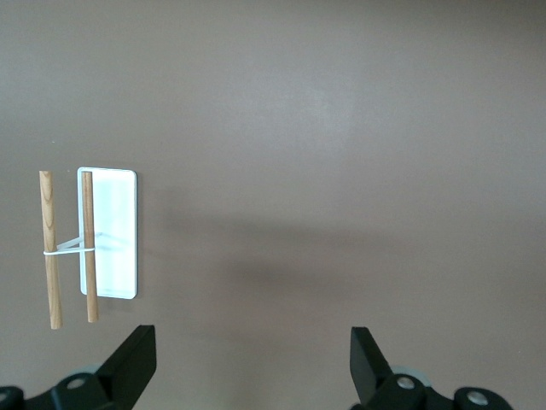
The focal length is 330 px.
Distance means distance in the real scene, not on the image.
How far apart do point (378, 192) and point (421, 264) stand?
0.487 feet

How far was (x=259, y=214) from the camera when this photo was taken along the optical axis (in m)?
0.58

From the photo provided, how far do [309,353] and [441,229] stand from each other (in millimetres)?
326

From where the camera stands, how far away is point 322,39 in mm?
529

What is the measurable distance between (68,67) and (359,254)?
0.60 metres

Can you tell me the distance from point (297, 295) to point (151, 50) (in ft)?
1.61

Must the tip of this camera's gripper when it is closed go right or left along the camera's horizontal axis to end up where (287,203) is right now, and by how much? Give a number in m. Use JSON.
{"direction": "right", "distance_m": 0.030}

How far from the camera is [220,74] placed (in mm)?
549

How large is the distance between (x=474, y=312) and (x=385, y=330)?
0.16 meters

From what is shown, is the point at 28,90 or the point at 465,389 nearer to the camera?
the point at 465,389

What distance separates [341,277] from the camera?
1.927 feet

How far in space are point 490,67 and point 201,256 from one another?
57.2cm

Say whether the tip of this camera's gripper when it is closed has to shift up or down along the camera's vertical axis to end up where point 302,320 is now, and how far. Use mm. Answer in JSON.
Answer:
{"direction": "down", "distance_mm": 143}

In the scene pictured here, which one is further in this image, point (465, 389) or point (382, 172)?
point (382, 172)

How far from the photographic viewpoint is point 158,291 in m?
0.62

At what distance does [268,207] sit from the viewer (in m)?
0.58

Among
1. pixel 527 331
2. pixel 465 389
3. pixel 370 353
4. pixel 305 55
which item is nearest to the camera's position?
pixel 465 389

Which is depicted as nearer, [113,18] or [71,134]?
[113,18]

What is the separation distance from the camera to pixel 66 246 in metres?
0.50

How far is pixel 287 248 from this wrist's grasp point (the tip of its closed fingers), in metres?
0.42

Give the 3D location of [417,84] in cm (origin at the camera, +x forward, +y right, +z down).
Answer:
(52.8, 22.8, -19.9)

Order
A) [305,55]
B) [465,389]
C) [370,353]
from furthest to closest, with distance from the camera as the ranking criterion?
1. [305,55]
2. [370,353]
3. [465,389]

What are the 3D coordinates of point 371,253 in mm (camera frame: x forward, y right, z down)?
(577, 167, 78)

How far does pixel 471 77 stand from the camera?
52.1cm

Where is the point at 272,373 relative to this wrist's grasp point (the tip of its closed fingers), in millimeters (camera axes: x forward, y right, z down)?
(463, 4, 252)

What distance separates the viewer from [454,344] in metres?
0.59

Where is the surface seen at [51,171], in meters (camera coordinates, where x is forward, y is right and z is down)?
(0.597, -0.408, -0.068)
